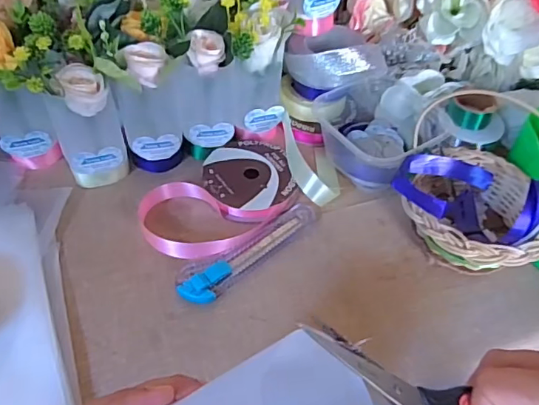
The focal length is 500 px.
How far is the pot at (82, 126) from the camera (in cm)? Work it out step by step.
Edge pixels: (66, 65), (108, 185)
Physical size: about 11.9 cm
Size in pixels = sqrt((108 - 66)^2 + (185 - 65)^2) = 127 px
Distance from the camera = focal length * physical size / size in pixels = 500 * 11.9 / 127 = 46.9 cm
